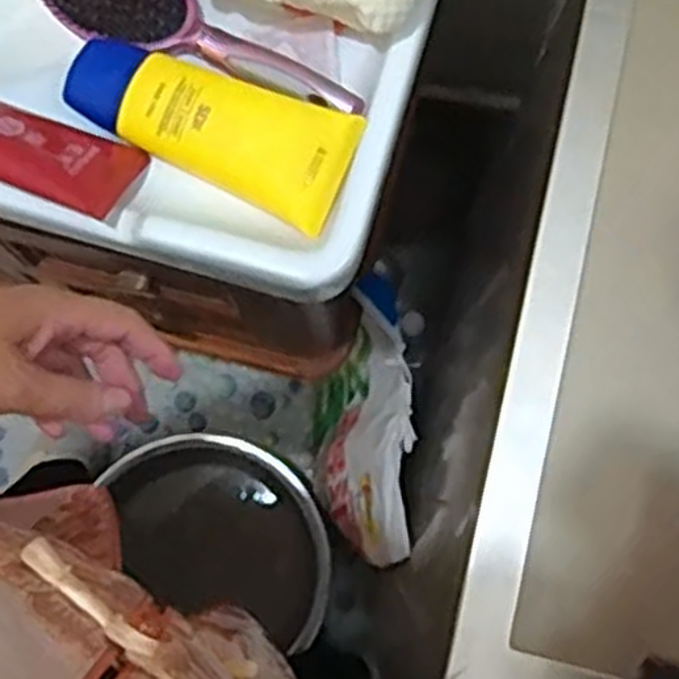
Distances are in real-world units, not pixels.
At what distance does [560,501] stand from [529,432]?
38mm

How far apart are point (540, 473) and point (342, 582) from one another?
0.839 m

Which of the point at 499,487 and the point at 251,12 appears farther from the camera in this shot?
the point at 251,12

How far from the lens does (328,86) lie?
1.851 ft

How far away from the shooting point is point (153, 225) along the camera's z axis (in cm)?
54.4

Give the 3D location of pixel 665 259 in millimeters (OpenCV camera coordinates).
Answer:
(182, -46, 527)

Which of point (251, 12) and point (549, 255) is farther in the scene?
point (251, 12)

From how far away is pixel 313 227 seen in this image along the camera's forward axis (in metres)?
0.561

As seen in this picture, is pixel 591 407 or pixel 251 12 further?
pixel 251 12

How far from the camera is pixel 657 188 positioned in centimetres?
53.9

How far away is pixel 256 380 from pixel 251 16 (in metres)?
0.802

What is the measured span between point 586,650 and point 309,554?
2.574 ft

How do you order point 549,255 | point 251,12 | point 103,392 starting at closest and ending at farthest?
1. point 103,392
2. point 549,255
3. point 251,12

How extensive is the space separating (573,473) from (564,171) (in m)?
0.167

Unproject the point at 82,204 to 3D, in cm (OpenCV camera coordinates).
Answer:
(-14.5, -7.8, 54.3)

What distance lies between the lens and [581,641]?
19.60 inches

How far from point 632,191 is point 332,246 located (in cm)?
17.4

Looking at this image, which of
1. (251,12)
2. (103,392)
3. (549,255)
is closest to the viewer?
(103,392)

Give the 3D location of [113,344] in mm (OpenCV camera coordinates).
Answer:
(-117, 1, 509)

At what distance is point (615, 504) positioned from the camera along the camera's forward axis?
50.0 cm

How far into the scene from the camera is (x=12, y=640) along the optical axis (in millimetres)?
241

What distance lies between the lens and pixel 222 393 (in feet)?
4.450

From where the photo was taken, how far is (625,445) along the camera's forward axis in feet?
1.653
